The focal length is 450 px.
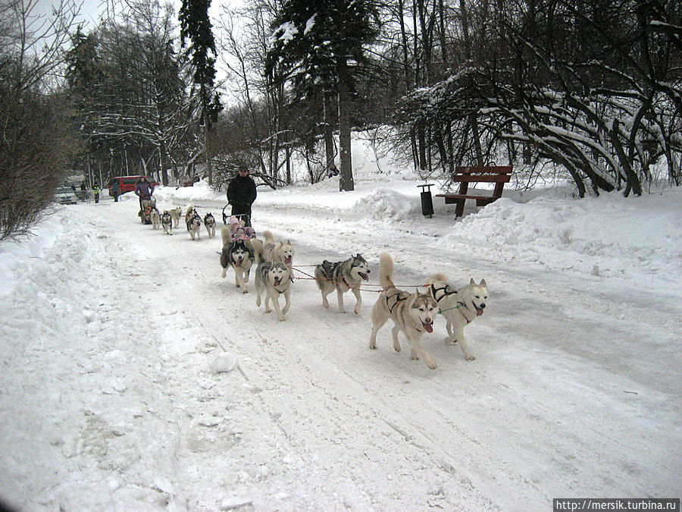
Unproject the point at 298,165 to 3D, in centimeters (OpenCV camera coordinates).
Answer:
(-325, -698, 3475)

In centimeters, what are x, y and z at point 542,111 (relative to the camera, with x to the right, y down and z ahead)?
(510, -364, 1134)

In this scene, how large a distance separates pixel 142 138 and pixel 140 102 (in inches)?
132

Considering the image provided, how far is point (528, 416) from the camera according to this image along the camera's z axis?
3.63 metres

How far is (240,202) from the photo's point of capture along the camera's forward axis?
1177 cm

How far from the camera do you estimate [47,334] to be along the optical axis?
186 inches

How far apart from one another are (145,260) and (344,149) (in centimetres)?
1303

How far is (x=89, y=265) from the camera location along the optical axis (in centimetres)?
935

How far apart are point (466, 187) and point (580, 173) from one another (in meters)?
3.26

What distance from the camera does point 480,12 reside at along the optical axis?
11.4 meters

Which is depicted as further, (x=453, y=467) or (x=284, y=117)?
(x=284, y=117)

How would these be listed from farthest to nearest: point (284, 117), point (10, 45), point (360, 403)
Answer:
point (284, 117) > point (10, 45) > point (360, 403)

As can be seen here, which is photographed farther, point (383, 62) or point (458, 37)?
point (383, 62)

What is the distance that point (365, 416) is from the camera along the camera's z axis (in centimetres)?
374

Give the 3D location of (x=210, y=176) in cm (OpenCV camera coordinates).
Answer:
(-936, -570, 3216)

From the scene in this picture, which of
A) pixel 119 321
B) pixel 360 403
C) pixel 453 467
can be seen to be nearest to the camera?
pixel 453 467

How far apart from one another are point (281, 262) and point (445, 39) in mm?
12270

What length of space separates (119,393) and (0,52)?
22.6 feet

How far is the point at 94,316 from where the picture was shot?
5992 millimetres

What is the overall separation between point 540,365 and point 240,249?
504 centimetres

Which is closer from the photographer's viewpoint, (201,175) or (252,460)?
(252,460)

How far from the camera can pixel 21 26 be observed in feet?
21.7

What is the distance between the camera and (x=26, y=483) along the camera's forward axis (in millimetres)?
2516
